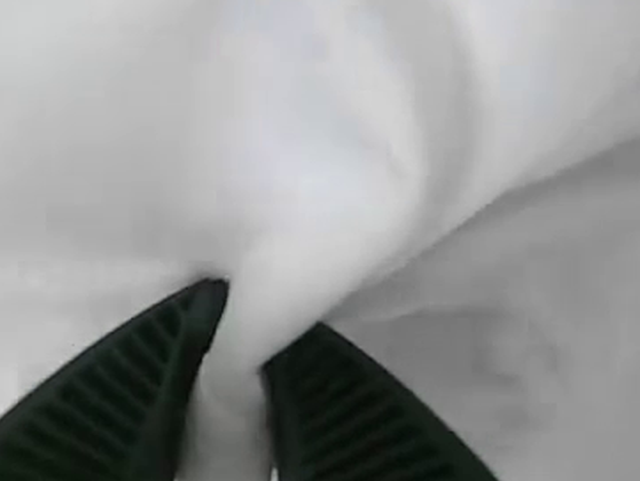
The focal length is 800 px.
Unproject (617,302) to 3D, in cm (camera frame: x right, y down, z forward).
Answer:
(4.5, 0.9, 12.4)

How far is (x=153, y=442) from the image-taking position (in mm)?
100

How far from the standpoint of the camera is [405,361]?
0.127m

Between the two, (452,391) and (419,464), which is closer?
(419,464)

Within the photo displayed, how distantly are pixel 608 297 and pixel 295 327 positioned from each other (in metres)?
0.048

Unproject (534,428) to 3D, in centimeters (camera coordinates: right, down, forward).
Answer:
(3.4, 2.9, 13.0)

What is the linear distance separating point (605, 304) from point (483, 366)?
2.1 centimetres

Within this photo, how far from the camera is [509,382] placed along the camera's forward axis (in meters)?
0.127

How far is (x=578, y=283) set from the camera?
12.3 centimetres

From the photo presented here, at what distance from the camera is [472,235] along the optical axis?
121 mm

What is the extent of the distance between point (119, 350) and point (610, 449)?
0.260 feet

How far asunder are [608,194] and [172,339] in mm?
67

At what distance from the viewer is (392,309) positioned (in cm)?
12.5

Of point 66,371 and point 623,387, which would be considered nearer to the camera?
point 66,371

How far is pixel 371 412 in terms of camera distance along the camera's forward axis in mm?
104

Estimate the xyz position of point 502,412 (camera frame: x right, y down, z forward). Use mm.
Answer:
(28, 27, 129)

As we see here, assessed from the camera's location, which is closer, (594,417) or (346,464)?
(346,464)

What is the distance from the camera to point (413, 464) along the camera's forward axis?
9.5 cm

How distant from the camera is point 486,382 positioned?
0.418ft

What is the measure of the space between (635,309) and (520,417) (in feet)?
0.080
